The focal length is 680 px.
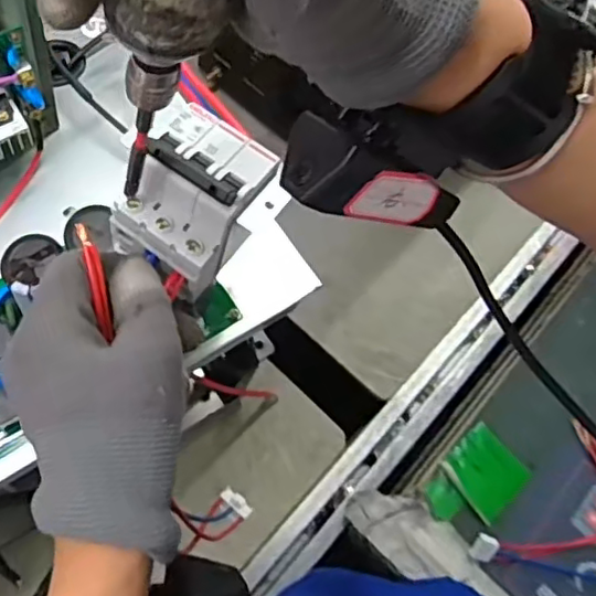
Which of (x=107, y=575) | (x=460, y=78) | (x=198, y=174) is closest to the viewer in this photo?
(x=460, y=78)

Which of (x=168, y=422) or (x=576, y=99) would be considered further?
(x=168, y=422)

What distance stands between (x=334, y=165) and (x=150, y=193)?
11.5cm

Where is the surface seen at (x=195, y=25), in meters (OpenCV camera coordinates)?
(-0.028, -0.074, 0.175)

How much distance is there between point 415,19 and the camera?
0.179 m

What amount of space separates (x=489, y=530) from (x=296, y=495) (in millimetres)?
159

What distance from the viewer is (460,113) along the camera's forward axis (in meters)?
0.222

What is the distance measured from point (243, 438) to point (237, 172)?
0.396m

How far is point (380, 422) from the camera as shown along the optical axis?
0.692 metres

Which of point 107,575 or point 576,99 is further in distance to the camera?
point 107,575

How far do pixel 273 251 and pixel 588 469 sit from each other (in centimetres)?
40.1

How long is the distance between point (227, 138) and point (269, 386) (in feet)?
1.293

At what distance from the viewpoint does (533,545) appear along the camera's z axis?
65.2cm

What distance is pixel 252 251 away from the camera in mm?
446

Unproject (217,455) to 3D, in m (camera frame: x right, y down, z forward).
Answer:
(-0.078, 0.140, 0.645)

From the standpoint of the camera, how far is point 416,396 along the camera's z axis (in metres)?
0.715

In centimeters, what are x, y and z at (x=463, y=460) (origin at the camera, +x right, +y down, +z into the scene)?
(13.5, 13.6, 66.2)

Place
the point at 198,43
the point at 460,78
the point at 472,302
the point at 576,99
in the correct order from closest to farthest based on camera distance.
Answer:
the point at 198,43 → the point at 460,78 → the point at 576,99 → the point at 472,302

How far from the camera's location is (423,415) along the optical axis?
704 mm

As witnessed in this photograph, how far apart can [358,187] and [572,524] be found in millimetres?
521

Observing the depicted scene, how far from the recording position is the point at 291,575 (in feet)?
2.054

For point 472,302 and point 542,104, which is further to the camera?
point 472,302

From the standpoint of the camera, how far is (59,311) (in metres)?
0.274
